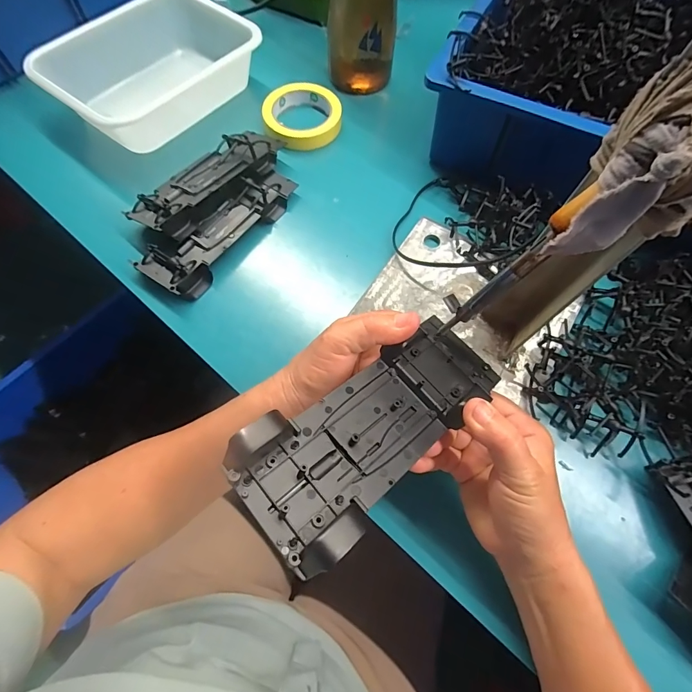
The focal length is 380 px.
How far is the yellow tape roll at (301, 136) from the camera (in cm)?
49.7
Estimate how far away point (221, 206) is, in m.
0.398
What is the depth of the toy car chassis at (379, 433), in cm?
23.9
